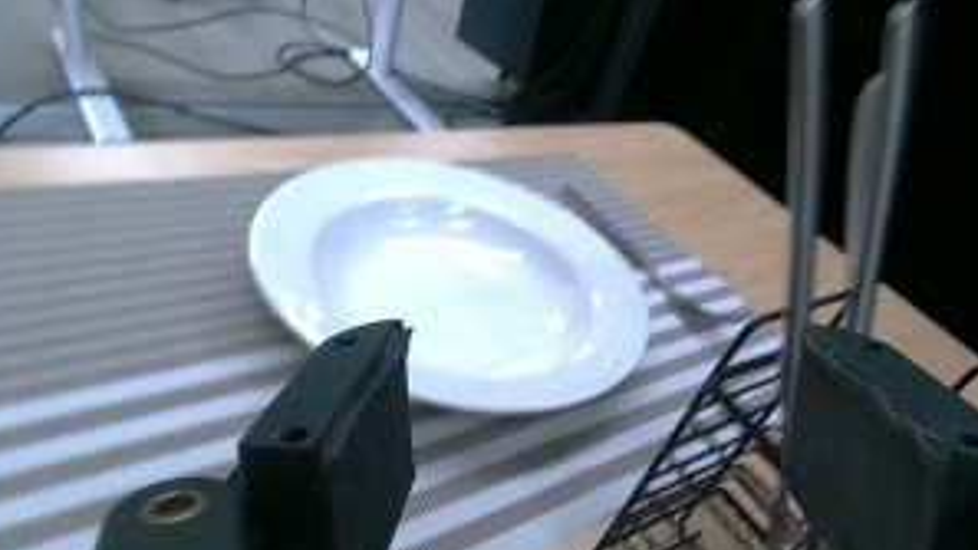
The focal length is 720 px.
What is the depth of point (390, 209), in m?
0.416
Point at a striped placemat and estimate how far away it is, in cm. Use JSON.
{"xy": [70, 350], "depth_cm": 30.5}
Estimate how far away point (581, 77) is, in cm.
189.2
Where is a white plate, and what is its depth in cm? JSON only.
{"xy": [452, 278], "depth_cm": 41.4}
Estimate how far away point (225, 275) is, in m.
0.368
